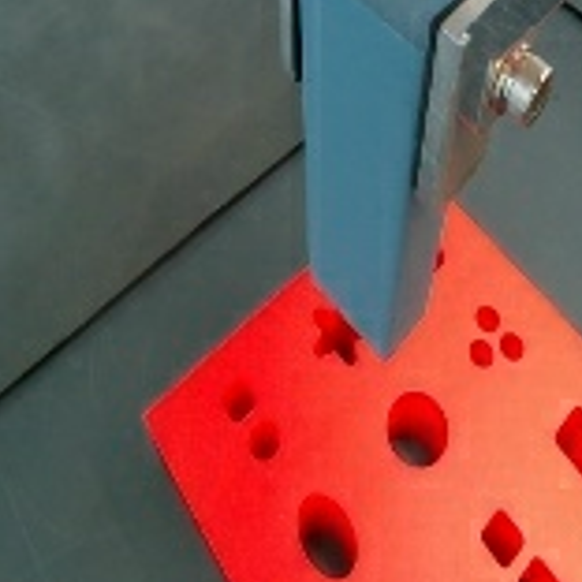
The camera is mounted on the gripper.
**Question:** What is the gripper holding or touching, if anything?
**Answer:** No held object is visible; contact is unclear

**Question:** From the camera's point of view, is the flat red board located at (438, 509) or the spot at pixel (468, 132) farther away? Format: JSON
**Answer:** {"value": "flat red board located at (438, 509)"}

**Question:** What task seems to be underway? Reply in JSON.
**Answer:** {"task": "positioning a gripper over a board with shaped holes", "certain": false}

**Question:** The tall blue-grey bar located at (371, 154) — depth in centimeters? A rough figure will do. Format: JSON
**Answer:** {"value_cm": 14}

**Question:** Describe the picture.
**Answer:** A blue-grey bar with a metal bracket and bolt extends down over a red board with variously shaped holes, which lies on a dark grey surface.

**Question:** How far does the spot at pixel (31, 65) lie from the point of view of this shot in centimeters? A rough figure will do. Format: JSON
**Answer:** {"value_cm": 38}

